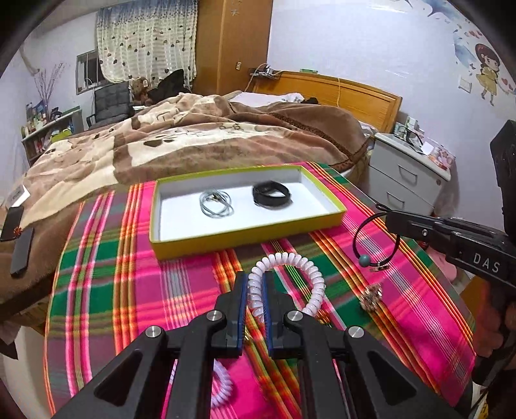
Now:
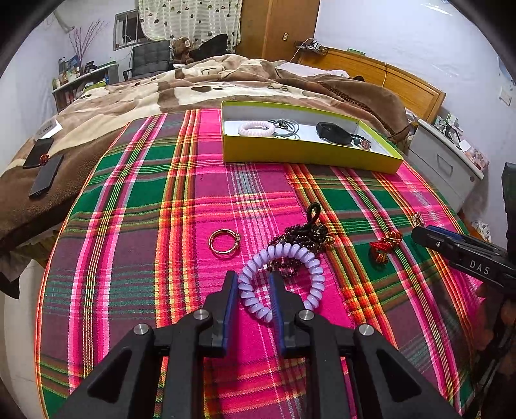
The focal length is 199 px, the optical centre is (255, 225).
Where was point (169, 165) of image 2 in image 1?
[114, 267]
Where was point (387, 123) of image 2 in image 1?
[343, 145]
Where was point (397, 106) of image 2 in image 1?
[352, 125]
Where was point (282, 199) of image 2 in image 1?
[206, 298]
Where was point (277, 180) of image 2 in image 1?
[203, 276]
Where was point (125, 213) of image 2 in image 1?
[89, 319]
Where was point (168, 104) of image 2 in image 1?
[122, 165]
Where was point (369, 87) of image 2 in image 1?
[322, 109]
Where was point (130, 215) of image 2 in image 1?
[92, 321]
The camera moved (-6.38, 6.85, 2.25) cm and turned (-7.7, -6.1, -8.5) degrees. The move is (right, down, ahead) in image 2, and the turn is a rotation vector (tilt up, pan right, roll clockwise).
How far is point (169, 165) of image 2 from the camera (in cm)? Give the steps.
Same point in image 1: (114, 267)
Lens distortion: too large to triangulate
Depth by eye ≈ 20.2 cm
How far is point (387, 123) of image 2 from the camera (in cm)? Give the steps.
Same point in image 1: (343, 145)
Lens distortion: too large to triangulate
Depth by eye ≈ 65.0 cm
